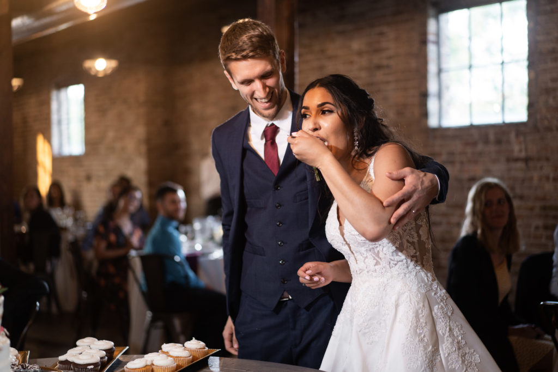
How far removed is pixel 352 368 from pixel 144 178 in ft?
25.2

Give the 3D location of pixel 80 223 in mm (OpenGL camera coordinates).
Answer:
(-2765, -523, -7855)

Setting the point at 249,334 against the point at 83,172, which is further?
the point at 83,172

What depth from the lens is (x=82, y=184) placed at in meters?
10.4

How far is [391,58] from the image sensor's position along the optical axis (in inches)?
248

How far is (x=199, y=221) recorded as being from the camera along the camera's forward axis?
19.2 ft

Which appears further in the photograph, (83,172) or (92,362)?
(83,172)

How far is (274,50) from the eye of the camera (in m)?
1.92

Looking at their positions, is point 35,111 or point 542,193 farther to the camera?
point 35,111

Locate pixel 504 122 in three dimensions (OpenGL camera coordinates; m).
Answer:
(2.21, 0.62, -5.53)

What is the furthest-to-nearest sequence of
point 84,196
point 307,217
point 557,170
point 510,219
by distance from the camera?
point 84,196, point 557,170, point 510,219, point 307,217

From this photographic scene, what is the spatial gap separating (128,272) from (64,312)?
1.98 metres

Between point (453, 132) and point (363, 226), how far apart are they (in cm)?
468

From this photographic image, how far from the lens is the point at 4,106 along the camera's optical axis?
11.6 ft

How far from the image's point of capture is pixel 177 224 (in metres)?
4.66

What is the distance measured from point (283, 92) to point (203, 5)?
21.8 feet

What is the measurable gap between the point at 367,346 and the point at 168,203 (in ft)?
10.2

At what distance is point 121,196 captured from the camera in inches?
216

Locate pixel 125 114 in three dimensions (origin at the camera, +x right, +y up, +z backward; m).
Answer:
(-2.54, 1.19, -9.34)

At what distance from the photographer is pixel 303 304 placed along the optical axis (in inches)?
76.5

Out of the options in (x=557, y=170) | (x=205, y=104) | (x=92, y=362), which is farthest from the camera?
(x=205, y=104)

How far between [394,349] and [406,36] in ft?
16.9

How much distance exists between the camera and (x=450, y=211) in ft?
19.4
